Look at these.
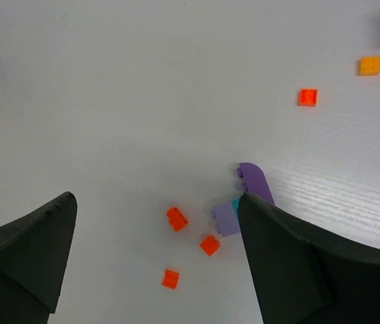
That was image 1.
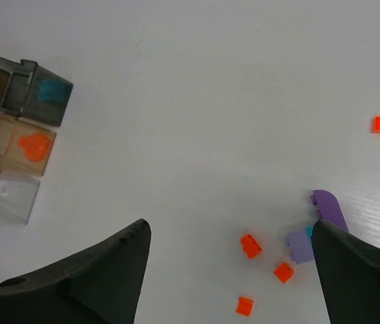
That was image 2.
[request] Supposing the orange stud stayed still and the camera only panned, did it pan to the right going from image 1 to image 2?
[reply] No.
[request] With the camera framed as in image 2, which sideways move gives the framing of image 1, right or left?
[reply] Right.
